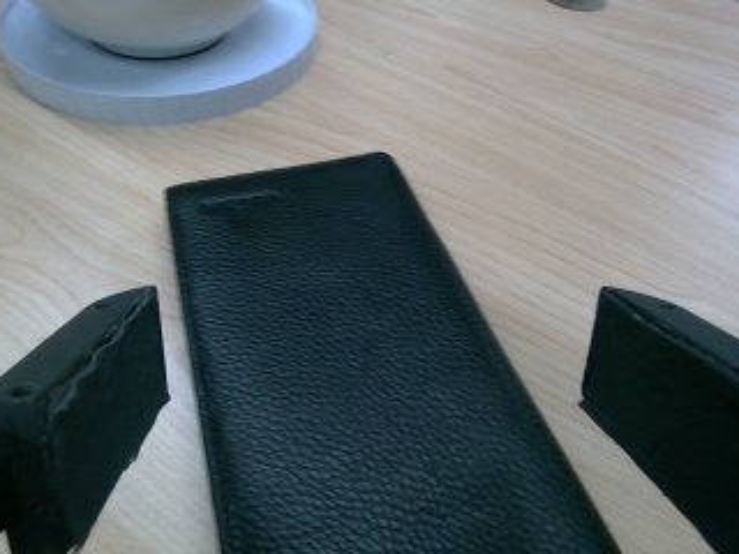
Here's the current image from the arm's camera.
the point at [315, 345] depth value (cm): 14.6
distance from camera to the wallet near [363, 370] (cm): 14.3
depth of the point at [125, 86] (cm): 22.2
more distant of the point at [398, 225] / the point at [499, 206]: point at [499, 206]
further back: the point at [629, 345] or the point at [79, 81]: point at [79, 81]
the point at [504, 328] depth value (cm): 18.0
